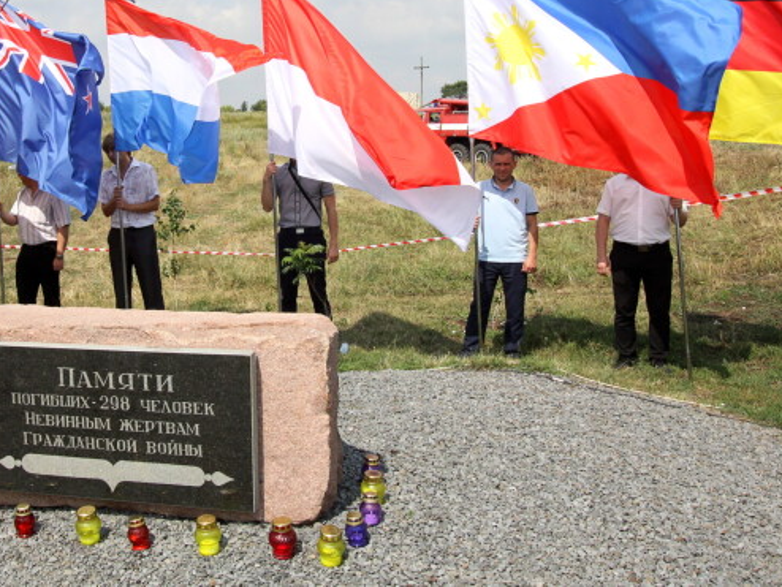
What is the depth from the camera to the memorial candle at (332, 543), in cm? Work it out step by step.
Edge pixels: (331, 523), (331, 568)
Actual size across the view: about 18.1 cm
Apparent size = 568 - 523 = 45 px
Focal length: about 900 px
Depth = focal length * actual size / apparent size = 900 * 18.1 / 45 = 362.0 cm
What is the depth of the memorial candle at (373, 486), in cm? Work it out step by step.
Edge pixels: (378, 470), (378, 501)
Actual size across the view: about 14.8 cm
Apparent size = 501 - 470 = 31 px
Depth = focal length * actual size / apparent size = 900 * 14.8 / 31 = 429.7 cm
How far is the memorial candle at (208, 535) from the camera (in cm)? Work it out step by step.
Edge pixels: (207, 514), (207, 556)
Actual size across the view: about 18.3 cm
Apparent size = 556 - 514 = 42 px
Depth = focal length * actual size / apparent size = 900 * 18.3 / 42 = 392.1 cm
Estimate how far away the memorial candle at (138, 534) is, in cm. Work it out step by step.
Edge pixels: (139, 517), (139, 551)
Actual size across the view: about 15.0 cm
Apparent size = 551 - 517 = 34 px
Depth = focal length * actual size / apparent size = 900 * 15.0 / 34 = 397.1 cm
